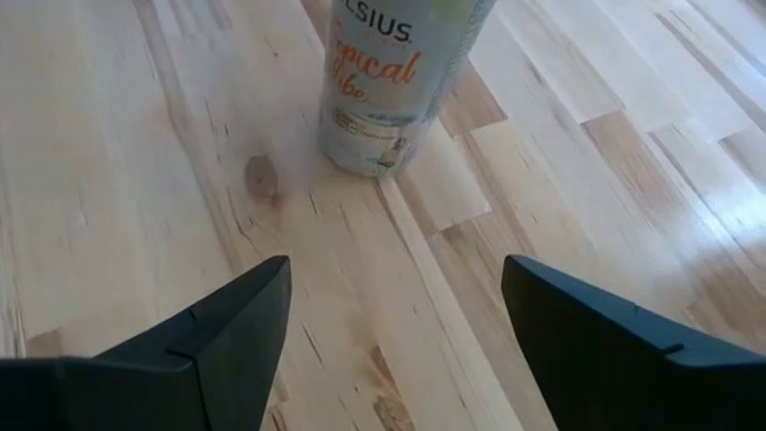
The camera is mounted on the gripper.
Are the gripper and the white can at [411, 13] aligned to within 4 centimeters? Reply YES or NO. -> NO
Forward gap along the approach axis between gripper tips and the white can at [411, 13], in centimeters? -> 4.8 centimeters
